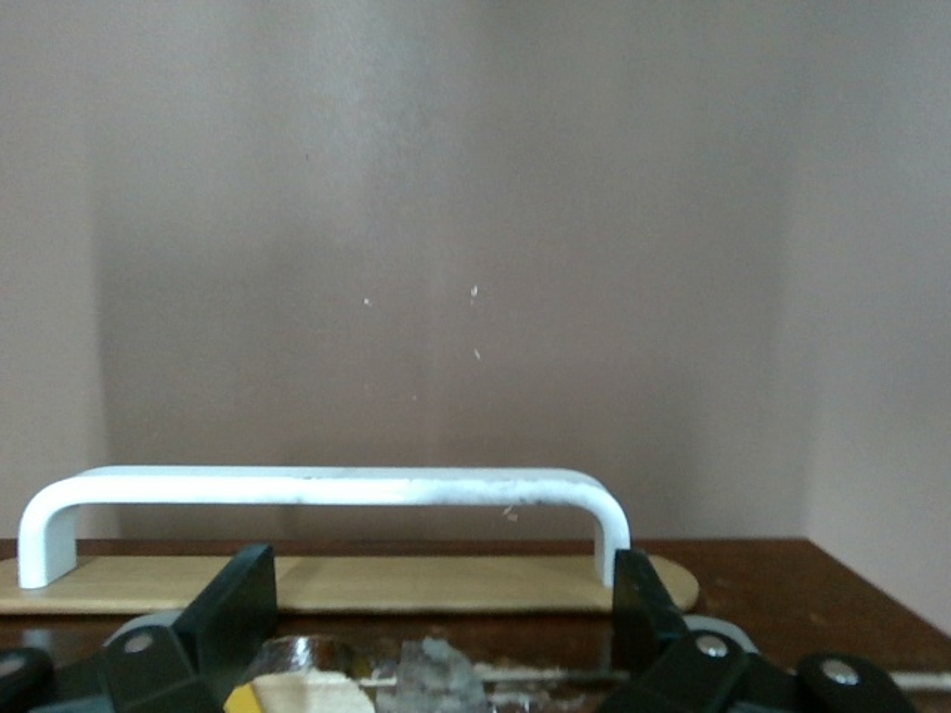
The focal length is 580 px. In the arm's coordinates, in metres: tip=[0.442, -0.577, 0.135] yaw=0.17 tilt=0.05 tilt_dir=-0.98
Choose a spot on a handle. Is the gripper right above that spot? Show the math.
Handle: pixel (321, 487)
Spot straight below the gripper: (455, 443)
Gap right in the image ≈ -0.039 m
Gap up in the image ≈ 0.022 m, after correcting for the viewing angle (in raw pixels, the point is below the landing spot)
Image right, in the arm's axes = (cos(yaw), sin(yaw)) = (cos(0.17), sin(0.17)) = (0.986, 0.169)
Image up, in the arm's axes = (-sin(yaw), cos(yaw)) = (-0.169, 0.986)
Move = gap right × image right + gap up × image up = -0.039 × (0.986, 0.169) + 0.022 × (-0.169, 0.986) = (-0.042, 0.015) m
Target = tip + move = (0.442, -0.577) + (-0.042, 0.015) = (0.400, -0.562) m
Length of the move = √((-0.042)² + 0.015²) = 0.045 m
Lined up (within 0.02 m)? 0.045 ≥ 0.02, so no
